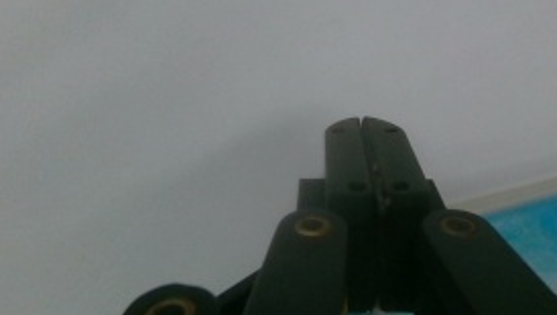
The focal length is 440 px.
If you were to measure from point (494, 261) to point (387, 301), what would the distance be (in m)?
0.025

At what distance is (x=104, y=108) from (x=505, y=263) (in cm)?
10.6

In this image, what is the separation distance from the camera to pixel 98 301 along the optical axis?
0.096 m

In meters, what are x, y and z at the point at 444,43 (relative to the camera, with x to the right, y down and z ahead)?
(0.049, -0.034, 0.124)

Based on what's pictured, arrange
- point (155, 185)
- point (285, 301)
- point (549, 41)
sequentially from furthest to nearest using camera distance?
point (549, 41)
point (155, 185)
point (285, 301)

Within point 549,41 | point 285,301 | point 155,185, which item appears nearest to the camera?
point 285,301

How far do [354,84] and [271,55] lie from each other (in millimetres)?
24

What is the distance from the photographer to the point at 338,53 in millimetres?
121

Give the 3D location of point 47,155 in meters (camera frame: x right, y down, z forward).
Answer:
(-0.060, -0.001, 0.120)

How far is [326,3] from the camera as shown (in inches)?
5.46

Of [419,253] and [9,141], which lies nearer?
[419,253]

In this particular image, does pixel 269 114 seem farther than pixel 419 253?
Yes

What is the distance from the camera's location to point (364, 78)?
0.383ft

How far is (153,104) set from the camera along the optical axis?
126mm

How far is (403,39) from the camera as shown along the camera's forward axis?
125mm

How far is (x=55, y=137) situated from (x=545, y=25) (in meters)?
0.153

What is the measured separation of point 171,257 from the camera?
0.095 m

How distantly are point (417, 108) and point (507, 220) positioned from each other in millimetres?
35

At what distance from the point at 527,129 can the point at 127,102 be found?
0.356 ft

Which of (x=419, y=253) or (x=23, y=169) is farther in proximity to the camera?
(x=23, y=169)

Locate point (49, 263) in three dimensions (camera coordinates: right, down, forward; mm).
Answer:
(-55, 25, 113)

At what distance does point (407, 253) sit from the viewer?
0.246ft

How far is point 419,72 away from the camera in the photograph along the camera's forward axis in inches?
4.67
